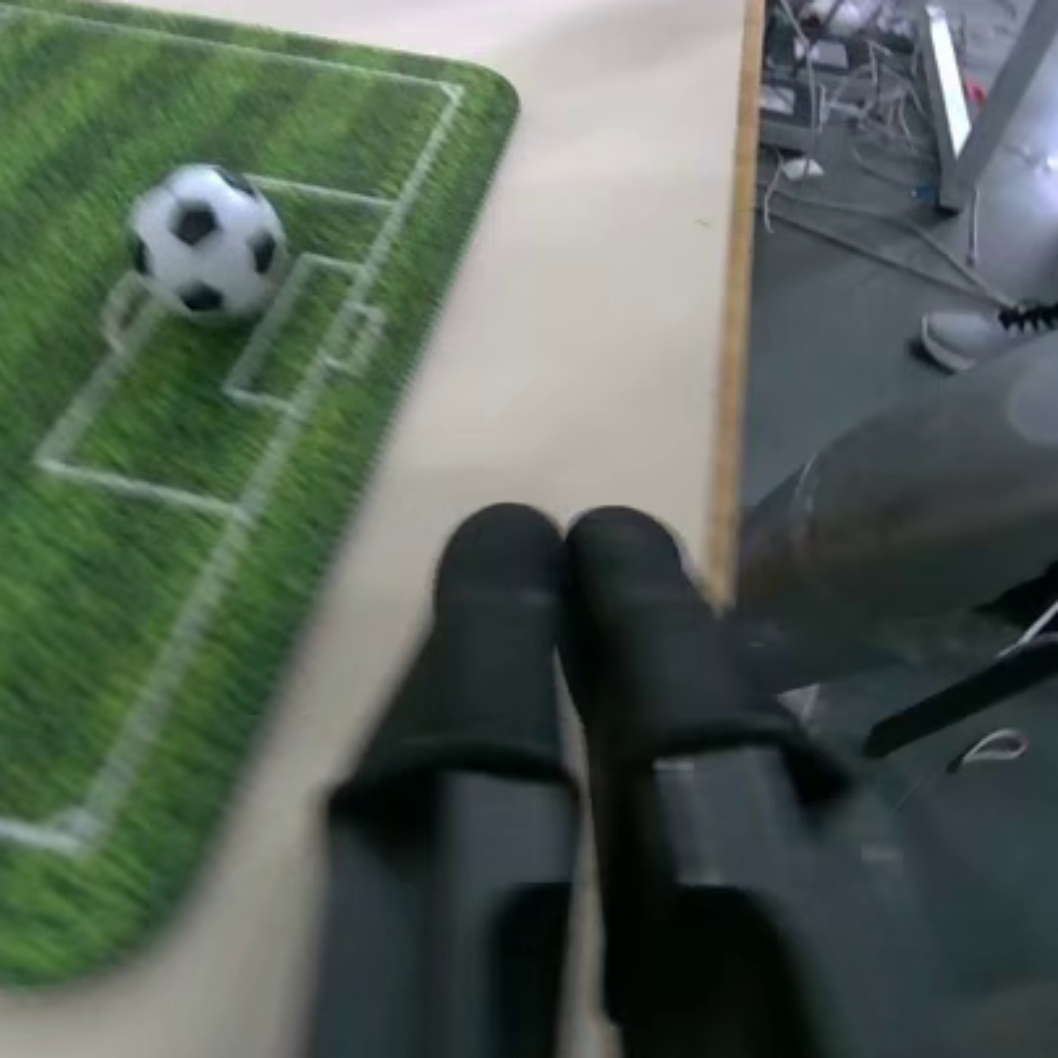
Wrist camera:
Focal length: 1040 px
> Would you mind estimating how wide the tiny black-and-white soccer ball is?
Roughly 23 millimeters
